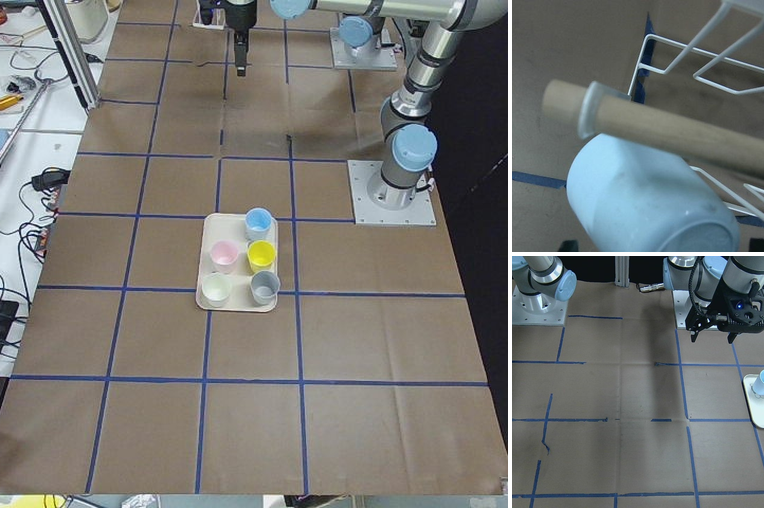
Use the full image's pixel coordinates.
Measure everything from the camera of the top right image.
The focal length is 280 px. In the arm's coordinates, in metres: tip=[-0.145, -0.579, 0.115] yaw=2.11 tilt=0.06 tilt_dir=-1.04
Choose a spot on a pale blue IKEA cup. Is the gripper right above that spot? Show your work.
Pale blue IKEA cup: pixel (646, 216)
Going straight down, the gripper lands at: (660, 193)
Offset right in the image ≈ -0.007 m
Offset up in the image ≈ 0.032 m, ignoring height (the point only appears below the landing spot because of the viewpoint)
Image right, in the arm's axes = (cos(yaw), sin(yaw)) = (cos(2.11), sin(2.11)) = (-0.513, 0.858)
Image up, in the arm's axes = (-sin(yaw), cos(yaw)) = (-0.858, -0.513)
Move = offset right * image right + offset up * image up = -0.007 * (-0.513, 0.858) + 0.032 * (-0.858, -0.513) = (-0.024, -0.022) m
New position = tip + move = (-0.145, -0.579) + (-0.024, -0.022) = (-0.169, -0.601) m
Distance to move = sqrt((-0.024)^2 + (-0.022)^2) = 0.033 m
Lined up (within 0.02 m)? 0.033 >= 0.02, so no
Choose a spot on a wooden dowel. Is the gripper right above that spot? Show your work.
Wooden dowel: pixel (718, 138)
Going straight down, the gripper lands at: (660, 193)
Offset right in the image ≈ 0.017 m
Offset up in the image ≈ 0.068 m
Image right, in the arm's axes = (cos(yaw), sin(yaw)) = (cos(2.11), sin(2.11)) = (-0.513, 0.858)
Image up, in the arm's axes = (-sin(yaw), cos(yaw)) = (-0.858, -0.513)
Move = offset right * image right + offset up * image up = 0.017 * (-0.513, 0.858) + 0.068 * (-0.858, -0.513) = (-0.067, -0.020) m
New position = tip + move = (-0.145, -0.579) + (-0.067, -0.020) = (-0.212, -0.599) m
Distance to move = sqrt((-0.067)^2 + (-0.020)^2) = 0.070 m
Lined up (within 0.02 m)? 0.070 >= 0.02, so no
